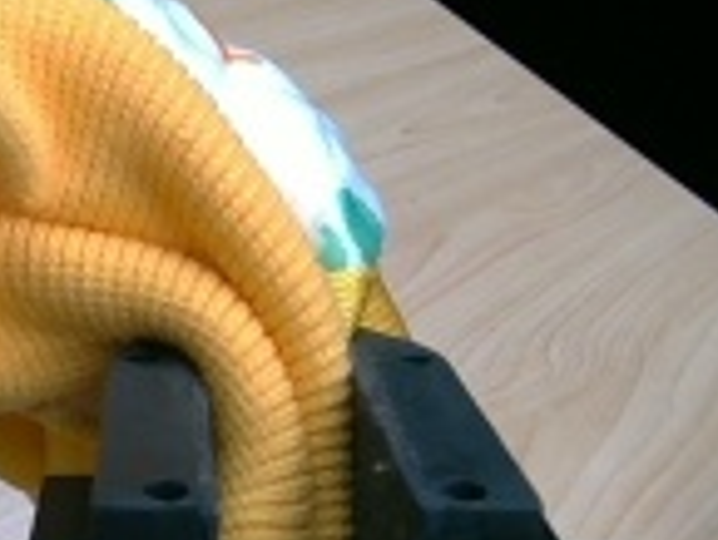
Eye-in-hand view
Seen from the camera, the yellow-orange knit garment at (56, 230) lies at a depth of 9.6 centimetres.
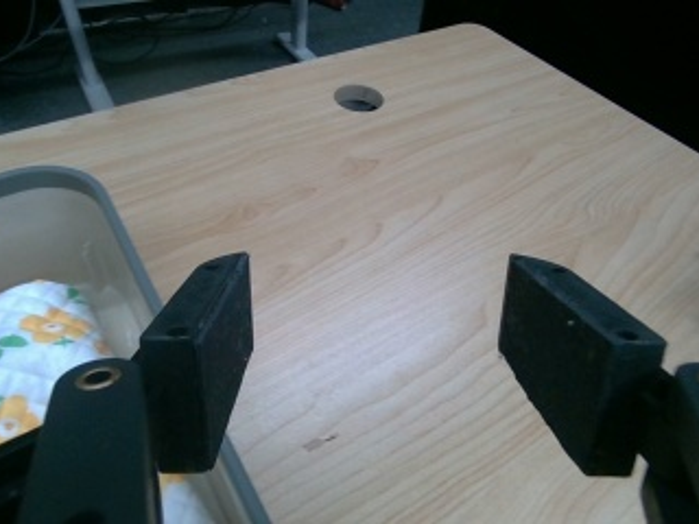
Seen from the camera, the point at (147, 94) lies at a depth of 155.6 centimetres.
